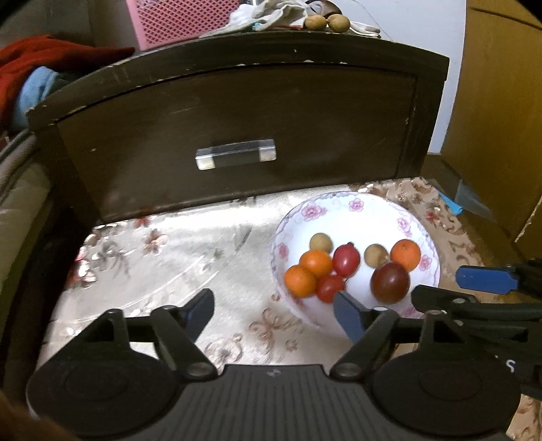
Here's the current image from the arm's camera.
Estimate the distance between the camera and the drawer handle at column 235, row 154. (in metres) 0.263 metres
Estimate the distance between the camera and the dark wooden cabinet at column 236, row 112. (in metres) 0.244 metres
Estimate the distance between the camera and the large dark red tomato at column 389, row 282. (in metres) 0.206 metres
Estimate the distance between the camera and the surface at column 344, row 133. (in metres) 0.275 metres
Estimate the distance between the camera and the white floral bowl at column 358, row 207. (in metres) 0.292 metres
